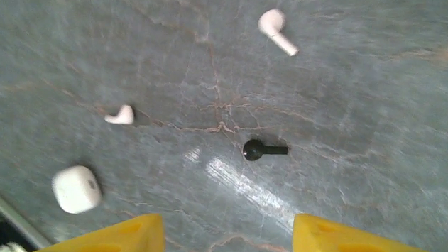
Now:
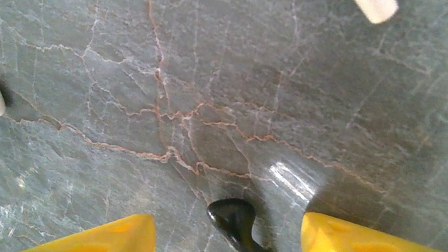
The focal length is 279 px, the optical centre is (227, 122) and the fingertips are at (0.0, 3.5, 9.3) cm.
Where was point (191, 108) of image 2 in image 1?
[230, 101]
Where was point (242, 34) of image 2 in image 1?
[249, 66]
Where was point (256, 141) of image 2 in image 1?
[259, 110]
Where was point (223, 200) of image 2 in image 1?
[247, 142]
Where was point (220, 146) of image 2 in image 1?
[244, 116]
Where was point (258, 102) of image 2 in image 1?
[258, 92]
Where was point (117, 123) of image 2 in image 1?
[194, 115]
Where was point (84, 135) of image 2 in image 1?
[175, 126]
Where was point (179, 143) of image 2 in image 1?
[225, 119]
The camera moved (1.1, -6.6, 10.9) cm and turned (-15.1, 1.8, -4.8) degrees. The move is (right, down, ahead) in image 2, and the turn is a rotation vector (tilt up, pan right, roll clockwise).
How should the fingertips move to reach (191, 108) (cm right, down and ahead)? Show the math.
Same point in image 1: (230, 101)
Lens distortion: small
Corrected for the turn = (230, 101) rotated by (15.1, -1.8, 4.8) degrees = (226, 24)
Shift in y = 24 - 108 = -84 px
Pixels from centre = 24 - 122 = -98 px
Depth = (focal length * move down - pixels from centre * move ahead) / shift = (279 * (-6.6) - (-98) * 10.9) / (-84) = (-1841.4 - (-1068.2)) / (-84) = -773.2 / (-84) = 9.2 cm
Right of the camera = (x - centre x) * depth / focal length = (191 - 227) * 9.2 / 279 = -1.2 cm
Down from the camera = (y - centre y) * depth / focal length = (108 - 122) * 9.2 / 279 = -0.5 cm
From the fingertips = (right, down, depth) - fingertips = (-1.2, -0.5, 9.2) - (0.0, 3.5, 9.3) = (-1.2, -4.0, -0.1) cm
If I closed now, would that point be between the fingertips? no
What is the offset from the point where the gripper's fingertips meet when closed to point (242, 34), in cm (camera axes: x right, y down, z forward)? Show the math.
Same point in image 1: (249, 66)
Lens distortion: small
Corrected for the turn = (249, 66) rotated by (15.1, -1.8, 4.8) degrees = (250, -15)
Shift in y = -15 - 34 = -49 px
Pixels from centre = -15 - 122 = -137 px
Depth = (focal length * move down - pixels from centre * move ahead) / shift = (279 * (-6.6) - (-137) * 10.9) / (-49) = (-1841.4 - (-1493.3)) / (-49) = -348.1 / (-49) = 7.1 cm
Right of the camera = (x - centre x) * depth / focal length = (242 - 227) * 7.1 / 279 = 0.4 cm
Down from the camera = (y - centre y) * depth / focal length = (34 - 122) * 7.1 / 279 = -2.2 cm
From the fingertips = (right, down, depth) - fingertips = (0.4, -2.2, 7.1) - (0.0, 3.5, 9.3) = (0.4, -5.7, -2.2) cm
If I closed now, would that point be between the fingertips? no
